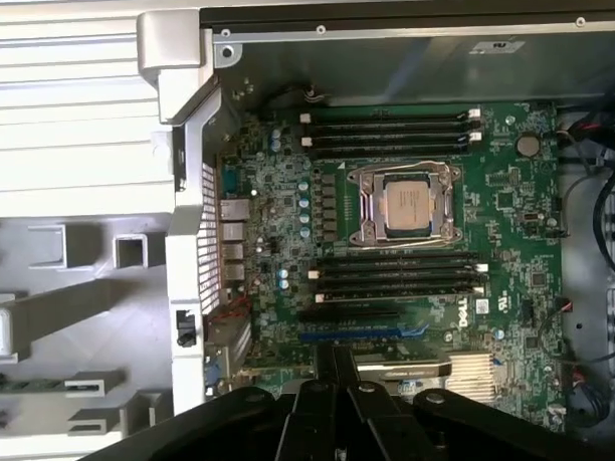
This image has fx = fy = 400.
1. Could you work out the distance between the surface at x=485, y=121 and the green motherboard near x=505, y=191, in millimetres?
66mm
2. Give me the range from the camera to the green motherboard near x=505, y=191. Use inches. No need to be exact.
14in
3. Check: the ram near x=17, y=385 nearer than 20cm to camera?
no
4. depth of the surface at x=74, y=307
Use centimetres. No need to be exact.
31cm
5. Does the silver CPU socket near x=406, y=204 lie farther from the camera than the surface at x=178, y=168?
yes
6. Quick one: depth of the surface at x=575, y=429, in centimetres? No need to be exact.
36cm
